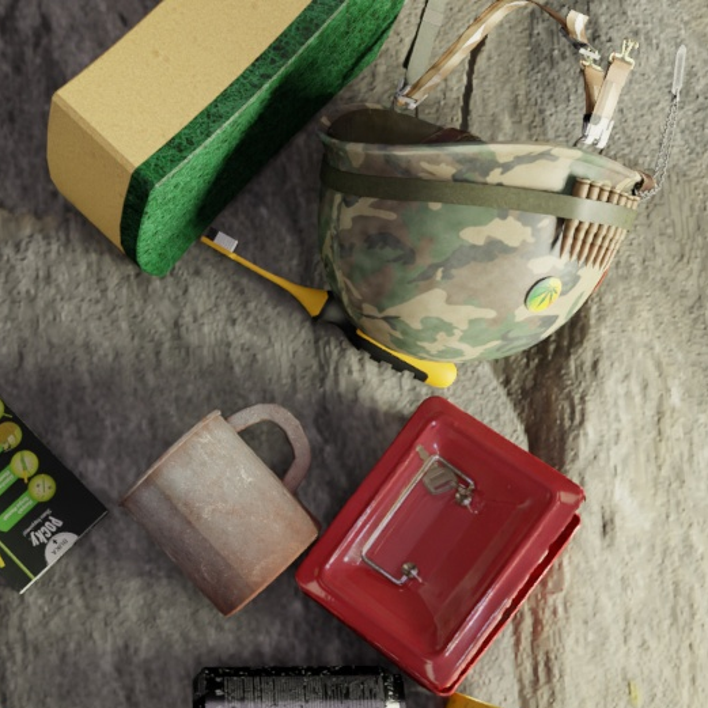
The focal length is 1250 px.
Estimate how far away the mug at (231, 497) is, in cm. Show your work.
Endpoints: (170, 560), (305, 434)
Actual size ≈ 12.0 cm
Size in pixels = sqrt((305 - 170)^2 + (560 - 434)^2) = 185 px
Distance = focal length * actual size / size in pixels = 1250 * 12.0 / 185 = 81.1 cm
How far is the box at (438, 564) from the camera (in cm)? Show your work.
Endpoints: (517, 445), (368, 642)
Actual size ≈ 16.1 cm
Size in pixels = sqrt((517 - 368)^2 + (642 - 445)^2) = 247 px
Distance = focal length * actual size / size in pixels = 1250 * 16.1 / 247 = 81.5 cm
